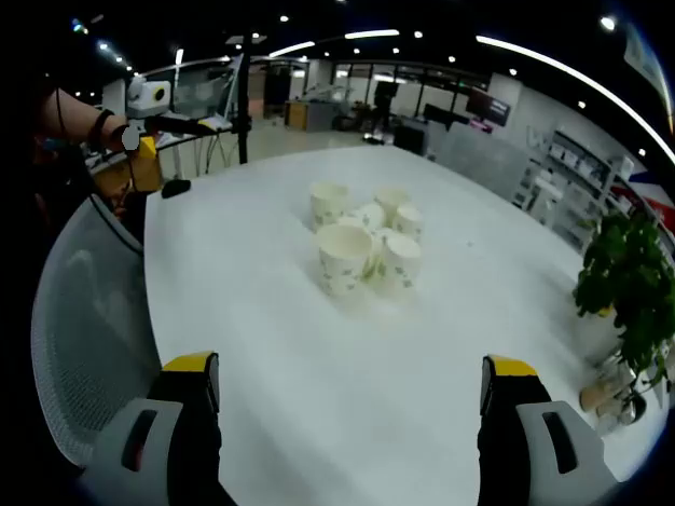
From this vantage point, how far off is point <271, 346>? Around 9.8 inches.
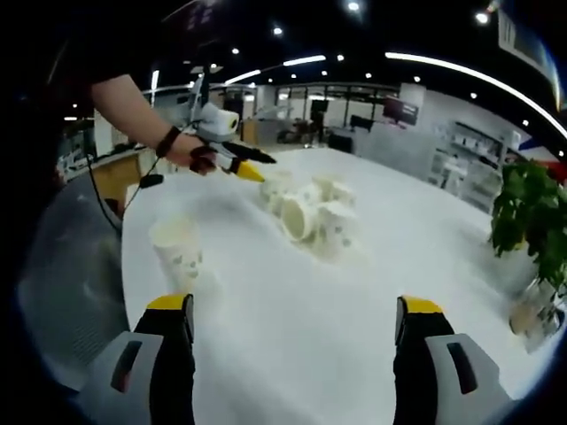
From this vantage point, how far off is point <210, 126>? Around 12.2 inches.
